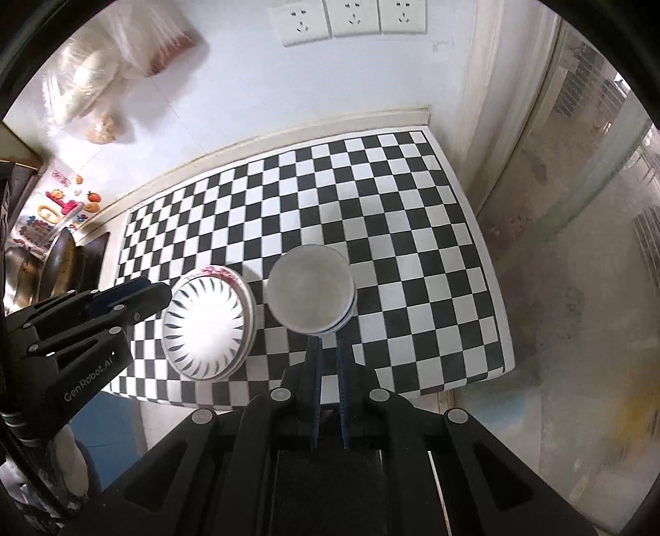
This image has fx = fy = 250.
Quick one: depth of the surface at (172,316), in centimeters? 39.9 cm
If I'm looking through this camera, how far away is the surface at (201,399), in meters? 0.373 m
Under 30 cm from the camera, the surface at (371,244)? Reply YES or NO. NO
